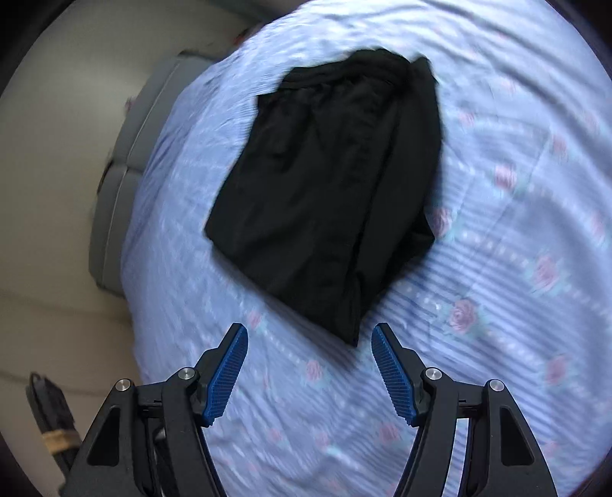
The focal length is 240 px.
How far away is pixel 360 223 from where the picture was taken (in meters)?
0.17

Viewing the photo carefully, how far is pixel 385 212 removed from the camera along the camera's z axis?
0.16 m

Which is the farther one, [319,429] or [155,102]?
[155,102]

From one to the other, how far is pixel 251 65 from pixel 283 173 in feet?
1.71

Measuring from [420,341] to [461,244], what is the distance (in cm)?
6.8

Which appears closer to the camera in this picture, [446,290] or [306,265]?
[446,290]

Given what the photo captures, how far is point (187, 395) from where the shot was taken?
61mm

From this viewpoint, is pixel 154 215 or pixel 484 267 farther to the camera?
pixel 154 215

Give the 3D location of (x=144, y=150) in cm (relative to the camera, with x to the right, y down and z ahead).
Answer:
(-104.7, -71.7, 112.7)

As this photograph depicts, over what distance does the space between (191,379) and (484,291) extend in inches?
6.18

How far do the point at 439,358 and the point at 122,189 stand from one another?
5.722ft

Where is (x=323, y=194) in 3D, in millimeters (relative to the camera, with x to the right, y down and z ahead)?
(13, -59, 203)

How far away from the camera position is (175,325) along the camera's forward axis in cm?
41.0

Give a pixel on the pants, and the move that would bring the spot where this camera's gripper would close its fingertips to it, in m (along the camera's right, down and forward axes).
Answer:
(328, 183), offset (0.017, -0.106, 0.072)

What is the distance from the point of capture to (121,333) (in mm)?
1496

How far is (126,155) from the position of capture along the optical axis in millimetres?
1118

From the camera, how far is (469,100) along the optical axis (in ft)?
0.41

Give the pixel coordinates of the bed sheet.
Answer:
(516, 267)

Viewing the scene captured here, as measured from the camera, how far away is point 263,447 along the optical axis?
204 millimetres
